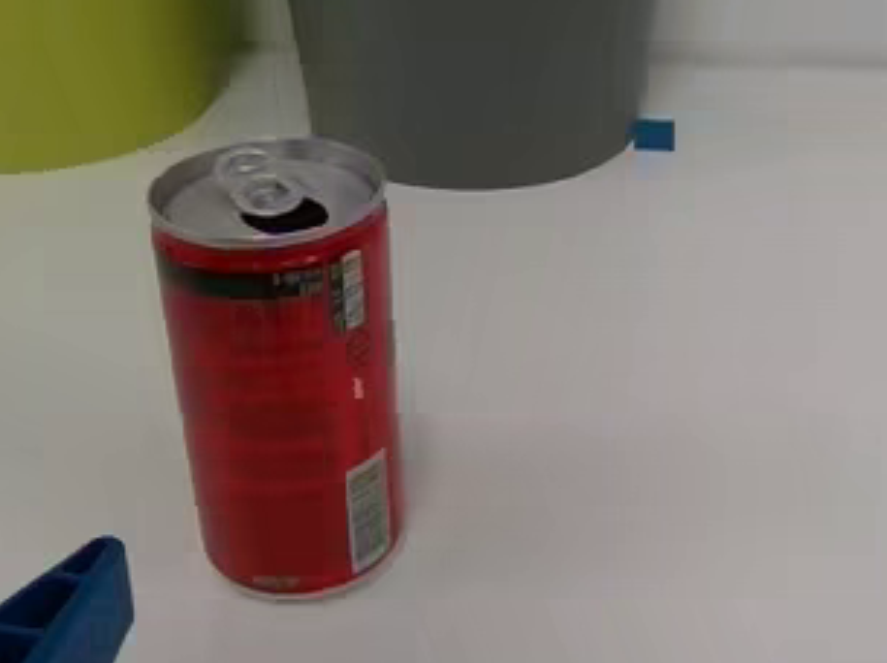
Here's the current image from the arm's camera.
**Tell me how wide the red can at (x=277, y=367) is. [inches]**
Best guess: 2.0in.

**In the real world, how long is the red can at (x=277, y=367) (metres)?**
0.110m, roughly.

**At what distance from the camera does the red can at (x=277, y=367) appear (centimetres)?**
About 24.7cm from the camera.

